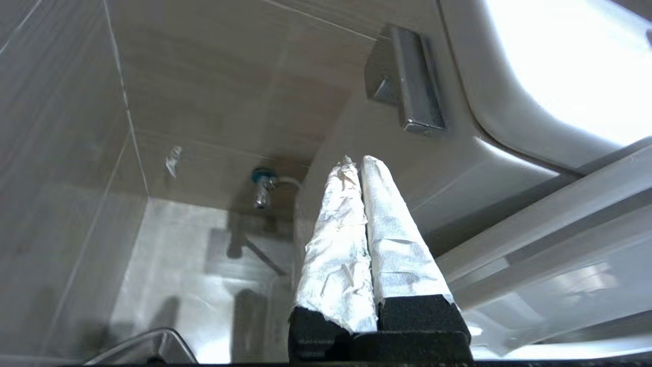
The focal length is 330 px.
Operator: distance pixel (284, 40) and the tiled wall near (203, 77)
Give it in cm.
Robot: 13.3
Operator: The tiled wall near (203, 77) — depth in cm?
Robot: 45.7
Operator: I want the depth gap: how far behind pixel (23, 93) is pixel (219, 223) in cm?
Robot: 58.3
Operator: I want the depth gap: how far behind pixel (530, 152) is pixel (305, 162) in cm?
Robot: 46.7
Operator: How far back from the lens is pixel (100, 20) in cm?
Robot: 35.3
Operator: Find the distance between pixel (284, 40) and the camera. Give it in cm.
Robot: 40.5
Operator: Checking: how far is pixel (131, 191) from my camera right now in cm?
Robot: 63.7
Operator: Distance, pixel (100, 20) to pixel (23, 93) in cm?
Robot: 15.0
